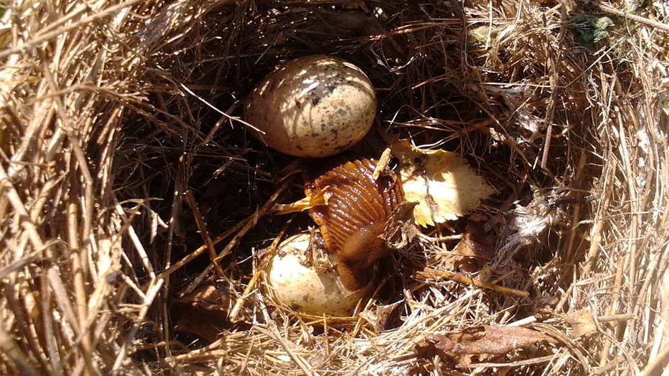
Prompt: Give me the depth of the speckled egg located at (313, 106).
Response: 7.0 inches

Prompt: Estimate how far from the lens the brown slug is.
Response: 7.3 inches

Prompt: Does the speckled egg located at (313, 106) fit in 0.39 inches of space side to side?
Response: Nope

Prompt: Judging by the image, how wide do you think the brown slug is?
Response: 0.7 inches

